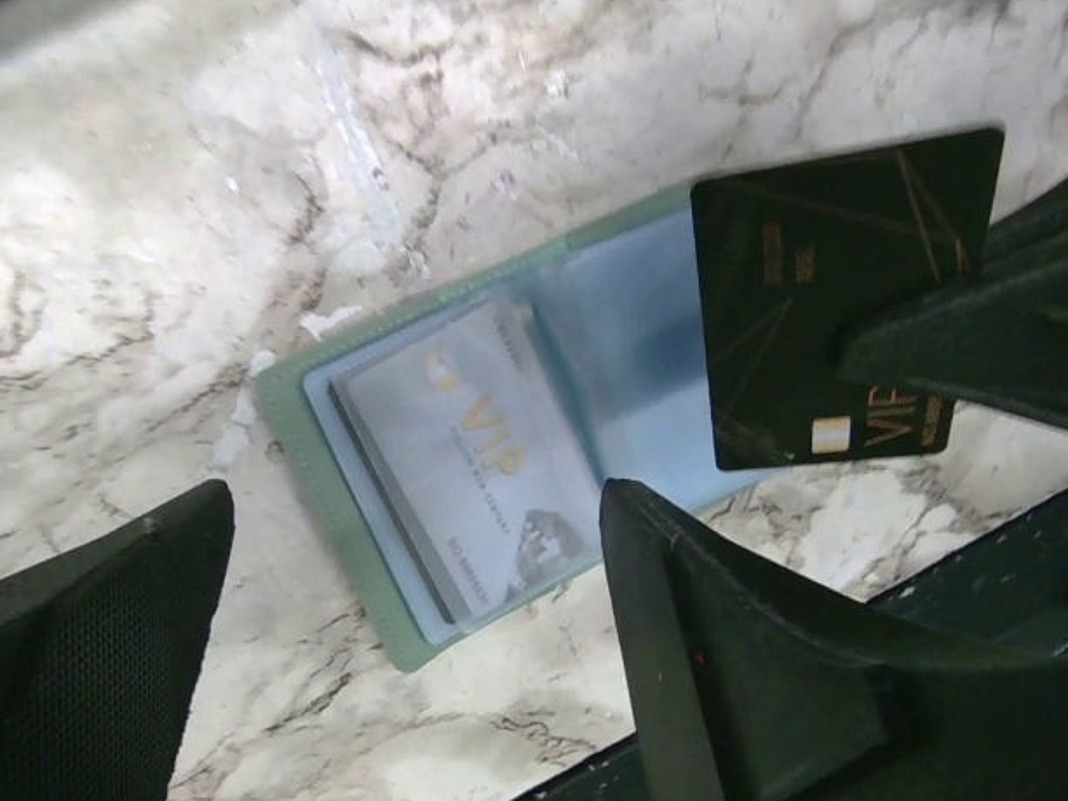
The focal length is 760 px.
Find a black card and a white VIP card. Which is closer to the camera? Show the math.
Black card: at (833, 234), depth ≈ 14.9 cm
White VIP card: at (464, 434), depth ≈ 22.7 cm
Depths: 14.9 < 22.7
Answer: black card
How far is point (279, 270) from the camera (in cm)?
21.1
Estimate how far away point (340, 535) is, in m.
0.224
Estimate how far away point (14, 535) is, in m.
0.204
